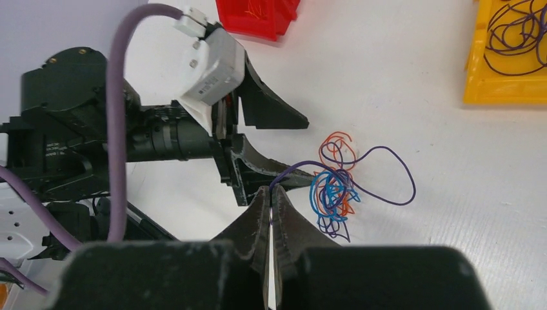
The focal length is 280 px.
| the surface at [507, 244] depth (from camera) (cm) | 27.3 |
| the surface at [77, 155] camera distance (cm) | 24.3 |
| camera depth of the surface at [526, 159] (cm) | 28.2 |
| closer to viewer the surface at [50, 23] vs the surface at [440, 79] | surface at [440, 79] |
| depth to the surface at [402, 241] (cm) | 31.6 |
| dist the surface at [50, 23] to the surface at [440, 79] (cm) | 77.4 |
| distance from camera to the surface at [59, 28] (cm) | 62.9 |
